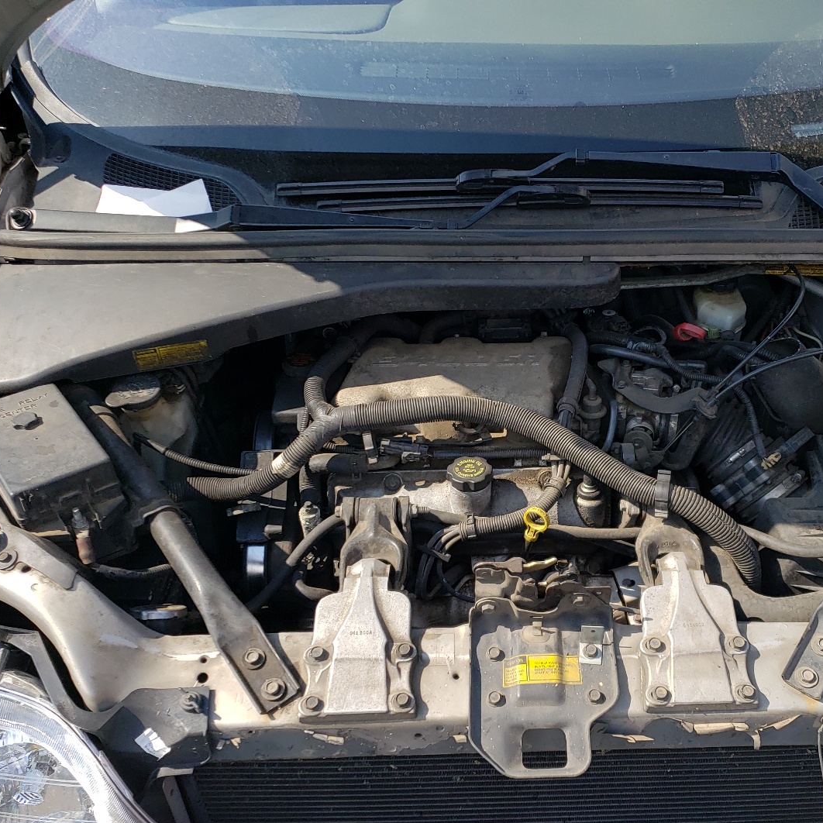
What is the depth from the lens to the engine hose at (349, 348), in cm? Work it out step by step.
Edges: (306, 406), (410, 320)
True size across the view ≈ 17.6 cm
Size in pixels = √((410 − 306)² + (406 − 320)²) = 135 px
Focal length ≈ 930 px
Depth = focal length × true size ÷ size in pixels = 930 × 17.6 ÷ 135 = 121.2 cm
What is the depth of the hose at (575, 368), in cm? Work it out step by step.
Edges: (576, 323), (570, 428)
True size across the view ≈ 13.5 cm
Size in pixels = √((576 − 570)² + (428 − 323)²) = 105 px
Depth = focal length × true size ÷ size in pixels = 930 × 13.5 ÷ 105 = 119.6 cm
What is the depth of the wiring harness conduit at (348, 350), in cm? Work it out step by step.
Edges: (306, 407), (410, 320)
True size across the view ≈ 17.7 cm
Size in pixels = √((410 − 306)² + (407 − 320)²) = 136 px
Depth = focal length × true size ÷ size in pixels = 930 × 17.7 ÷ 136 = 121.0 cm
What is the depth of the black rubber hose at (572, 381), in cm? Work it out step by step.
Edges: (576, 323), (569, 427)
True size across the view ≈ 13.4 cm
Size in pixels = √((576 − 569)² + (427 − 323)²) = 104 px
Depth = focal length × true size ÷ size in pixels = 930 × 13.4 ÷ 104 = 119.8 cm
